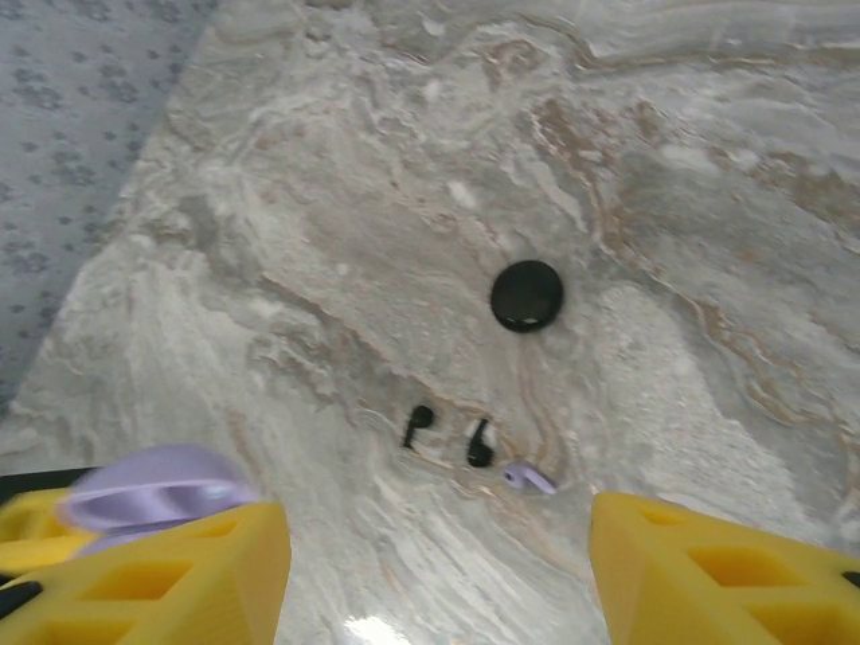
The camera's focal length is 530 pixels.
Should a hand pushing the small lilac earbud located at (x=518, y=473) toward the gripper rest on its right side, camera's view?
Answer: yes
On a round trip from its current spot to the small lilac earbud located at (x=518, y=473) and back, does the gripper's return leg head left in the camera view?
Answer: yes
